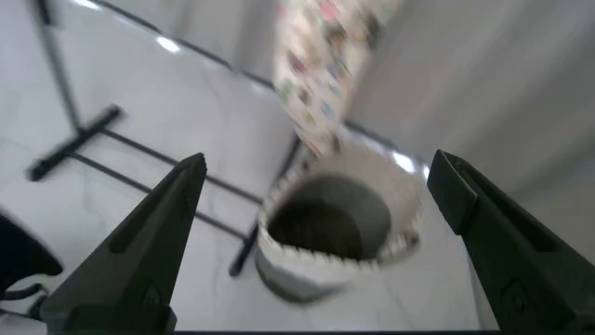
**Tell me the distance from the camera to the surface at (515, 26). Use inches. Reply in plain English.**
Looks like 46.2 inches.

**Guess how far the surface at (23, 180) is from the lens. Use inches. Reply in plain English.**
37.0 inches or so.

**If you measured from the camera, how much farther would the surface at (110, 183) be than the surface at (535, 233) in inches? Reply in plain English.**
Close to 35.2 inches.

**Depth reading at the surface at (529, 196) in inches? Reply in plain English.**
It's about 48.8 inches away.

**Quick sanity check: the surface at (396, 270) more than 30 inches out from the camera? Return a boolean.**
True

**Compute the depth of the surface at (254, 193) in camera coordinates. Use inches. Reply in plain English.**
Somewhere near 47.7 inches.

